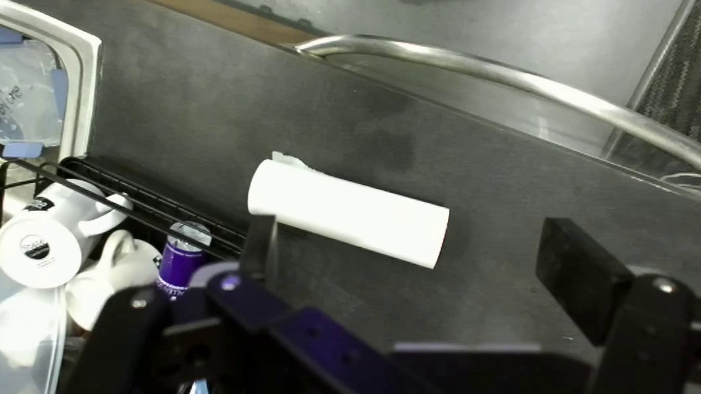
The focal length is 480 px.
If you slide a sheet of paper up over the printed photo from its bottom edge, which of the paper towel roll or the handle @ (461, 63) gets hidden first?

the paper towel roll

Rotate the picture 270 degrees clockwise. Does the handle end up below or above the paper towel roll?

above

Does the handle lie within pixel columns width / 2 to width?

yes

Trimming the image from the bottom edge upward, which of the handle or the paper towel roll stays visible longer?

the handle

